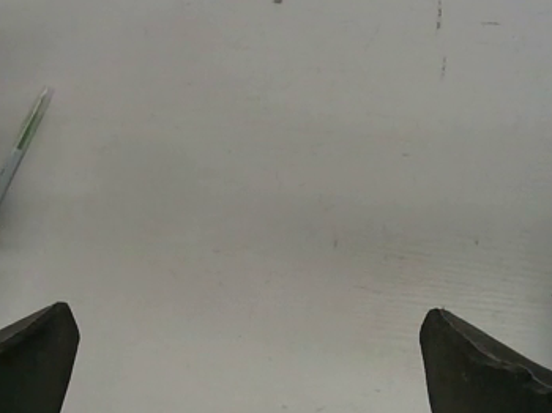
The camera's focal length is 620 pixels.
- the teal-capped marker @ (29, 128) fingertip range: 38.1cm
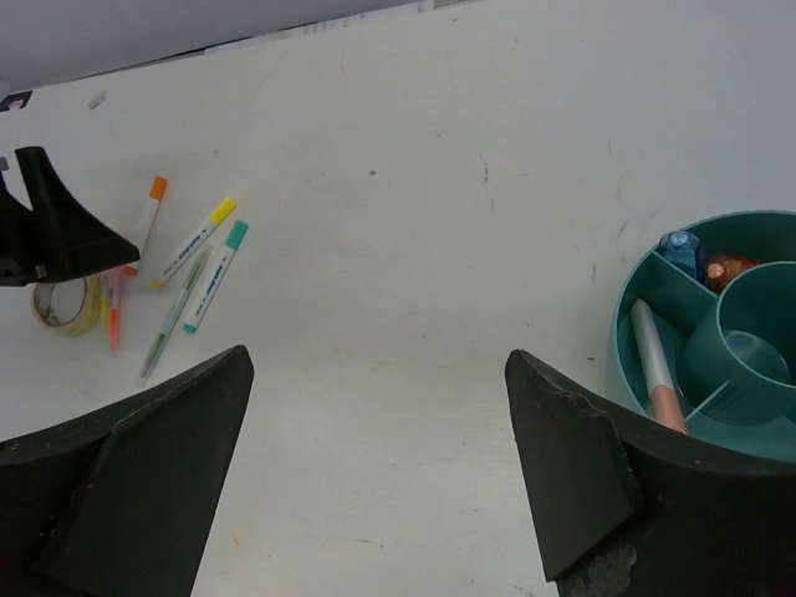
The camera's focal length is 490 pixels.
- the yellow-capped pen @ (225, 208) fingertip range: 41.9cm
